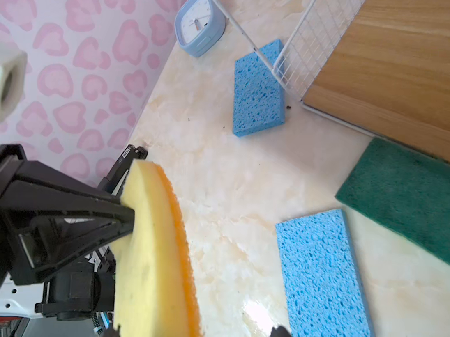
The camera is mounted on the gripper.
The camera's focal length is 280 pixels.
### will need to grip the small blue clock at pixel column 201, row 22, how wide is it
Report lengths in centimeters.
9 cm

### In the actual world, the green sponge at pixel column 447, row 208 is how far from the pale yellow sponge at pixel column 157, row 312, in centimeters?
25 cm

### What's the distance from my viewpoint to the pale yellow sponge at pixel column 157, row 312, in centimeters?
11 cm

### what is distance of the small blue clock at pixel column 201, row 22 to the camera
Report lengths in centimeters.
50 cm

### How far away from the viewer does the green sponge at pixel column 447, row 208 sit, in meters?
0.23 m

